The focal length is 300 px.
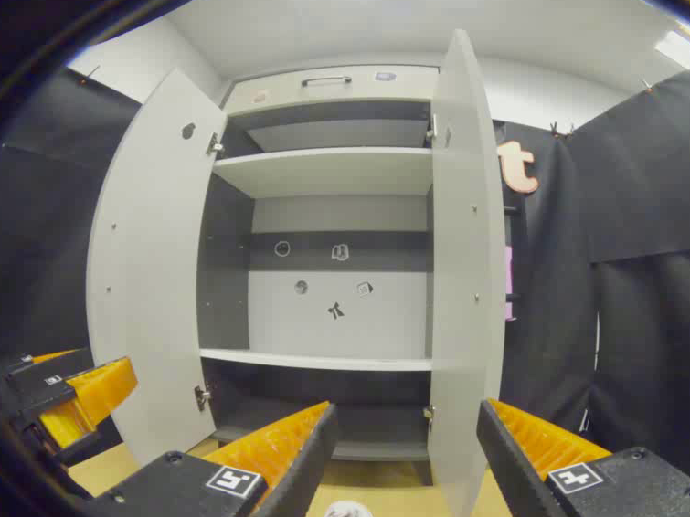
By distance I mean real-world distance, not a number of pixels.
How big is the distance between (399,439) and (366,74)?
909 mm

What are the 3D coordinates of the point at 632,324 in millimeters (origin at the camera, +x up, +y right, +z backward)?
(-228, 990, -621)

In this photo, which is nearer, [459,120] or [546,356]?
[459,120]

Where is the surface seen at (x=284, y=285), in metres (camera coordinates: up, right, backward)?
(-0.081, -0.170, -0.804)

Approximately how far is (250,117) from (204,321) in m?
0.543

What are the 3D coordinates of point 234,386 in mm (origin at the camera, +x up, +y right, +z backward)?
(-349, -294, -636)

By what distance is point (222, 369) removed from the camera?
0.599 metres

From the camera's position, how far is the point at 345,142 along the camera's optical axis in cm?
77.7

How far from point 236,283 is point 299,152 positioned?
413 millimetres

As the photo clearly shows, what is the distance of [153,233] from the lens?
0.417m

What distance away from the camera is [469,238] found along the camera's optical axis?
28.6cm

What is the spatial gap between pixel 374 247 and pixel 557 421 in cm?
111.2

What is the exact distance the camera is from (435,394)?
40.6cm

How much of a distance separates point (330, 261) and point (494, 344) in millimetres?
609

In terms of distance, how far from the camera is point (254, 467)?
0.254 feet

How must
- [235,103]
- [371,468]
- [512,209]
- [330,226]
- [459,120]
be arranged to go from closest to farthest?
[459,120]
[371,468]
[235,103]
[330,226]
[512,209]

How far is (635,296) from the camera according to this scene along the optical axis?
62.2 centimetres

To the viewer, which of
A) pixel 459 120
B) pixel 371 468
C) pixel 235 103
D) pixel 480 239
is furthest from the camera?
pixel 235 103

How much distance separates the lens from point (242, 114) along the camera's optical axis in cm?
59.3

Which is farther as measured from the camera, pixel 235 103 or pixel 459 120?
pixel 235 103

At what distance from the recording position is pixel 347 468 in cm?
51.1

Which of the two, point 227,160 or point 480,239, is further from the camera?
point 227,160

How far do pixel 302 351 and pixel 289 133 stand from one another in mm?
671
